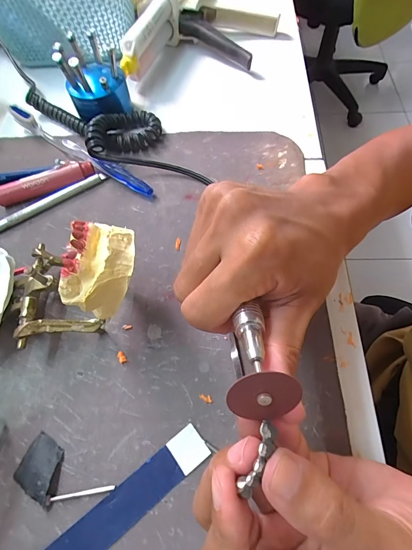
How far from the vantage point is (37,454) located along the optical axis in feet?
0.629

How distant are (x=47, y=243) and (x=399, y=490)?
0.941ft

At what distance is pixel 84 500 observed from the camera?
182mm

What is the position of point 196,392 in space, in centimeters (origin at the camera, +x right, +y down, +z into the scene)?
(-0.6, 7.6, 20.8)

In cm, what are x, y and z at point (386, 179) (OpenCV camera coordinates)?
(13.9, -7.4, 24.5)

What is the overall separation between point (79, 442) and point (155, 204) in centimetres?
18.9

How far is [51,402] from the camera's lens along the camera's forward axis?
0.208m

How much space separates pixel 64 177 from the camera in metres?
0.286

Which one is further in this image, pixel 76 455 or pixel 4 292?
pixel 4 292

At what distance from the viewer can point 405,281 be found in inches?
44.15

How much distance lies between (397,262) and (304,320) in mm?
1139

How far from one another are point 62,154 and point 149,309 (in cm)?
19.6

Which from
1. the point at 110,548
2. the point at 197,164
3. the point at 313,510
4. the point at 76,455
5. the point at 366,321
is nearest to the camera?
the point at 313,510

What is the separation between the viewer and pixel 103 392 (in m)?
0.210

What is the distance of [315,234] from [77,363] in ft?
0.576

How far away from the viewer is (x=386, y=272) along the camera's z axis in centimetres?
113.0

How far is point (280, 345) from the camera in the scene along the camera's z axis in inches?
5.39

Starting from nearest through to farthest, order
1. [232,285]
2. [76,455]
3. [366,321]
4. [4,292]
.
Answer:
[232,285], [76,455], [4,292], [366,321]

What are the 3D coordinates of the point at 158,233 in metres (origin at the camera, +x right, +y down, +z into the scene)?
(-0.040, -0.035, 0.268)

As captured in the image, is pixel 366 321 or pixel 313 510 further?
pixel 366 321

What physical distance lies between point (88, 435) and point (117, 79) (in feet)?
1.047

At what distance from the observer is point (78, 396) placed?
210 mm

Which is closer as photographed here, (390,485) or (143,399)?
(390,485)
